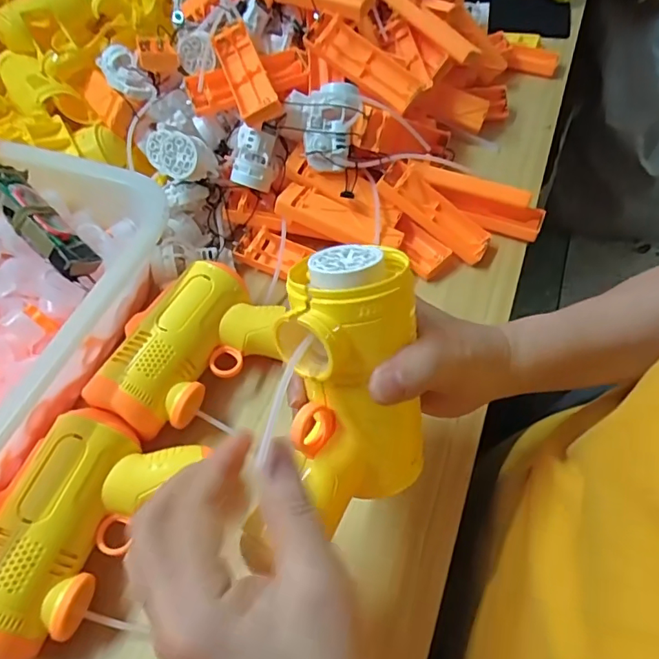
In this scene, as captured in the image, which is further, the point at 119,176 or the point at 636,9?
the point at 636,9

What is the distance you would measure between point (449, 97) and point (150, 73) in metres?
0.29

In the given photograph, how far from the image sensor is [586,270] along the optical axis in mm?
1324

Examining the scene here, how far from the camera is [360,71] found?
44.5cm

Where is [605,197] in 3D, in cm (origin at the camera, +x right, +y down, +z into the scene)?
(68.5, -32.8, 126.8)

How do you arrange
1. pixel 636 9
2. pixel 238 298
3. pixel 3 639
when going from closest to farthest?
1. pixel 3 639
2. pixel 238 298
3. pixel 636 9

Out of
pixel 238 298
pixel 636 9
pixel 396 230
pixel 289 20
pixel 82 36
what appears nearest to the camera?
pixel 238 298

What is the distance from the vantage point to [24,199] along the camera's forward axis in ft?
1.24

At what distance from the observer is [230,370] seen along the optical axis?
0.37 meters

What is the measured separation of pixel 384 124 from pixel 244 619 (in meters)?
0.37

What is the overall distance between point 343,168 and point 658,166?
1.02 metres

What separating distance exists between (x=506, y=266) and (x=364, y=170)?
0.16 metres

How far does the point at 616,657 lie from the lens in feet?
0.62

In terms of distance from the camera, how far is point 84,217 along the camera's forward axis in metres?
0.43

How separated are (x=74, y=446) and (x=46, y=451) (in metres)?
0.02

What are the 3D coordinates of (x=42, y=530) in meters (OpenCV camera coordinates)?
(-0.160, 0.113, 0.286)

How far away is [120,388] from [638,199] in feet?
4.45

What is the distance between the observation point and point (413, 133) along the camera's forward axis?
44.1 cm

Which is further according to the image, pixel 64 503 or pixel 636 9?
pixel 636 9

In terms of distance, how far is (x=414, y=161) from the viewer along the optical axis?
437 millimetres

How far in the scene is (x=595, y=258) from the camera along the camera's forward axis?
134.0 centimetres

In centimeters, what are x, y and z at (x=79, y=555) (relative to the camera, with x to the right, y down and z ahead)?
(-14.6, 13.2, 29.8)
